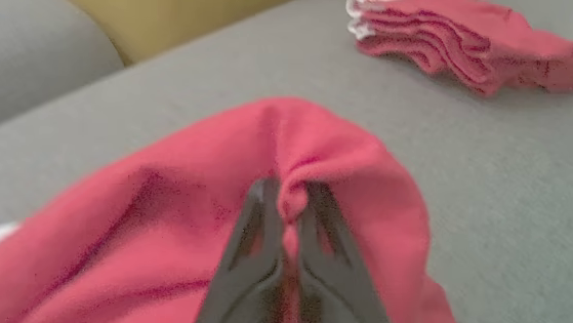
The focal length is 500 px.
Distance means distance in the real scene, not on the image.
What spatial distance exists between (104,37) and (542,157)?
49.0 cm

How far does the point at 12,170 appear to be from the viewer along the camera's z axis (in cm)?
31.4

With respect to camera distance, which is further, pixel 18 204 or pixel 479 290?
pixel 18 204

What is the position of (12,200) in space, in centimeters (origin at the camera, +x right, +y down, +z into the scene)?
(-16.0, 2.3, 29.1)

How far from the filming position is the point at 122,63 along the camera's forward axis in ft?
2.01

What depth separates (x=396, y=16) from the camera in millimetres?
403

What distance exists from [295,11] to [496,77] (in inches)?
9.54

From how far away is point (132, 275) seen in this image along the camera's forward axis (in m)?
0.10

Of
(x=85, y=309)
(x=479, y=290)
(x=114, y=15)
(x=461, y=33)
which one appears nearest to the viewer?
(x=85, y=309)

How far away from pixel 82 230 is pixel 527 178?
309 mm

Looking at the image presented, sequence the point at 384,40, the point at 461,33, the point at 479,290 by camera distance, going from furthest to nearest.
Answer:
the point at 384,40
the point at 461,33
the point at 479,290

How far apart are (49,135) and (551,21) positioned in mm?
841

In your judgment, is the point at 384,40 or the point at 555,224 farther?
the point at 384,40

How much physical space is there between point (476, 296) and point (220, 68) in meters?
0.27

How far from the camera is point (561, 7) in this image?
0.84 meters

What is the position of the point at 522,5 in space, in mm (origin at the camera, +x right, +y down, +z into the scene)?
(418, -277, 875)

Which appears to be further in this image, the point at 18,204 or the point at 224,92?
the point at 224,92

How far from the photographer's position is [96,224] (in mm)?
100

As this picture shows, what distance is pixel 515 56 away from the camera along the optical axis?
0.37m

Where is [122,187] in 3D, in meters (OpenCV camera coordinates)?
(-0.033, 0.005, 0.101)

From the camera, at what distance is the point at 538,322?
0.25 meters

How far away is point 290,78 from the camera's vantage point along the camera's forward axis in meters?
0.41

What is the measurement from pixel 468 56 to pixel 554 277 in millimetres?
177
